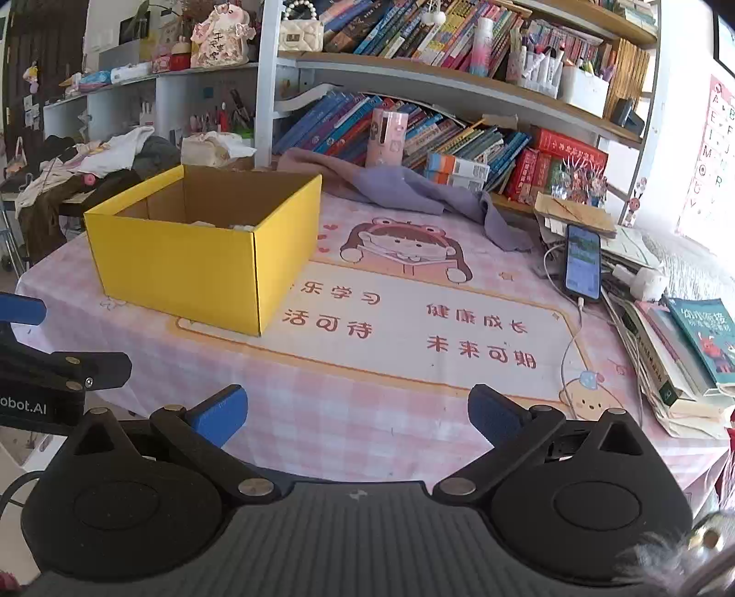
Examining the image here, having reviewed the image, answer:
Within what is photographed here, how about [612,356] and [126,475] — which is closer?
[126,475]

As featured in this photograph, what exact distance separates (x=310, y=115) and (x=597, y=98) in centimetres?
72.1

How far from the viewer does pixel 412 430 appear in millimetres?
301

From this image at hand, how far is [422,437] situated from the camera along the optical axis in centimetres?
30.2

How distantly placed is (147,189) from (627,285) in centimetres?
78.1

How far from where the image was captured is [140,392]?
0.396m

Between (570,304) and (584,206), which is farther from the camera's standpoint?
(584,206)

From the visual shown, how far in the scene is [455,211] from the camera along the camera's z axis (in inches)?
28.99

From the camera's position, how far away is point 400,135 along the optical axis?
71.2 cm

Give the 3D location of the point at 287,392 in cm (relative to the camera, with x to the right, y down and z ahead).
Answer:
(-6.4, 8.1, 30.9)

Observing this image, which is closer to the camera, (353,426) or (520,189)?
(353,426)

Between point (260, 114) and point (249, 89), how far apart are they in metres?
0.350

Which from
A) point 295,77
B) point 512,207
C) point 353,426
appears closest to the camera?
point 353,426

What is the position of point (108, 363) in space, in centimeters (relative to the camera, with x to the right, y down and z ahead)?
(-12.2, 2.9, 13.6)

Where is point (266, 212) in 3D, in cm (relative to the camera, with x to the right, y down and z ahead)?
(-13.3, -14.0, 48.9)

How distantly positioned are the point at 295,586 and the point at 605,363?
486 millimetres

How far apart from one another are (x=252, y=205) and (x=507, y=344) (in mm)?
406

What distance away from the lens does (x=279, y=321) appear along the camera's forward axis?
37.3 cm

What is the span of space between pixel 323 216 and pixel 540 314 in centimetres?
42.0

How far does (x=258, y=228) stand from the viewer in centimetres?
28.7

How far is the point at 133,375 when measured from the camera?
0.374 m

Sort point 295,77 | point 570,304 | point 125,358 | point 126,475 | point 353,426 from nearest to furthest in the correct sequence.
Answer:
point 126,475 → point 125,358 → point 353,426 → point 570,304 → point 295,77

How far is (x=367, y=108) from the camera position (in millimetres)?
756
